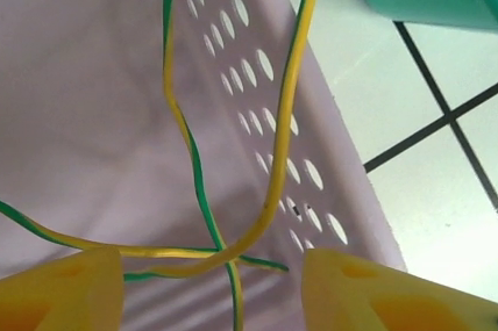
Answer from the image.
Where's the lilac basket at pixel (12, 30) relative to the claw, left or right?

left

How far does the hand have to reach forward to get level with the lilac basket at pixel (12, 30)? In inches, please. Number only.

3.8

